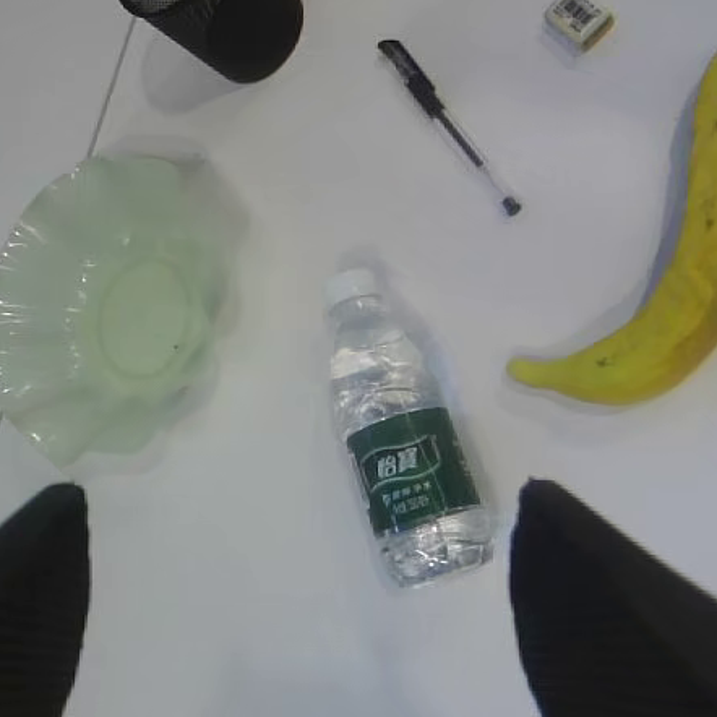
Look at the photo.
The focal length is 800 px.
Scanning the image from left to right, is the banana passed before the bottle at (x=429, y=516)?
Answer:
no
To slide the banana toward the bottle at (x=429, y=516), which way should I push it, right or left, from the camera's view?
Answer:
left
If this picture were rotated 90 degrees counterclockwise, which of the banana or the bottle at (x=429, y=516) would be further left?
Answer:
the banana
To bring the translucent pale green ruffled plate at (x=107, y=291) to the middle of the view, should the viewport pan left or right?
Answer:
left
